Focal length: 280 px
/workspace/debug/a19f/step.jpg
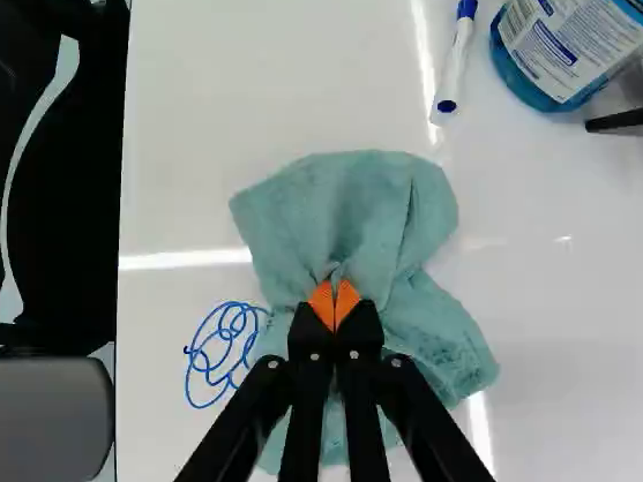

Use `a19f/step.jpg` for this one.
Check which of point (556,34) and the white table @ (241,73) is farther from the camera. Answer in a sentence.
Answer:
It's the white table @ (241,73).
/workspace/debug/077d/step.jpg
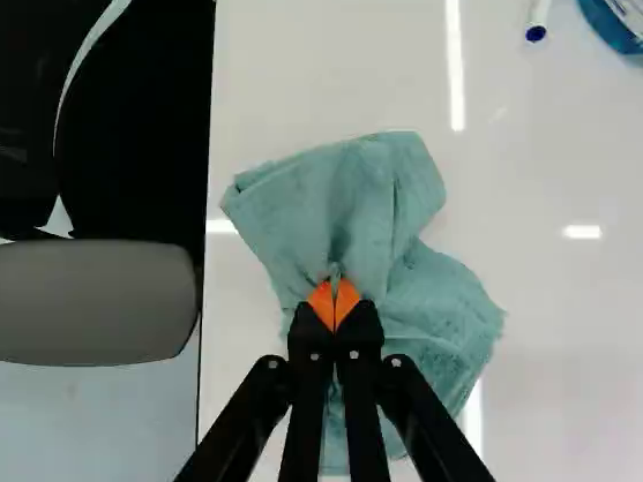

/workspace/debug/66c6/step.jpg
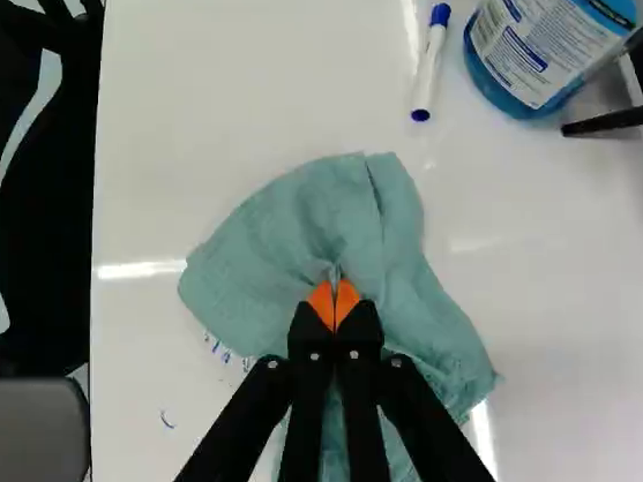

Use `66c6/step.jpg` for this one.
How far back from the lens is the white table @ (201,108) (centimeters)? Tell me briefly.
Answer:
About 25.8cm from the camera.
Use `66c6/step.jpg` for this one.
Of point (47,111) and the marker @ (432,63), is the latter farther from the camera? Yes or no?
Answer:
no
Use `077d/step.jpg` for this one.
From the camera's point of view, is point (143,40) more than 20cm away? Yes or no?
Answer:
yes
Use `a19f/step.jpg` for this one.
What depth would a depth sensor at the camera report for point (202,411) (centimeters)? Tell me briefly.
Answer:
21.1cm.
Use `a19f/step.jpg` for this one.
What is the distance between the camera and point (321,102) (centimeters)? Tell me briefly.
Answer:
25.5cm from the camera.
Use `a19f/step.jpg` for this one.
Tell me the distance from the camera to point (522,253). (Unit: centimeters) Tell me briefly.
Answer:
22.5cm or so.
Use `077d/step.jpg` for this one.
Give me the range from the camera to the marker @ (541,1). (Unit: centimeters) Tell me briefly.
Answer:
Roughly 23.8cm from the viewpoint.
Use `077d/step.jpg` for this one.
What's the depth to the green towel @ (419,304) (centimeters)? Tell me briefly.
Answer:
About 19.0cm from the camera.
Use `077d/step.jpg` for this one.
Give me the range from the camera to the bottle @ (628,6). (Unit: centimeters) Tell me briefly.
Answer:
Roughly 21.3cm.
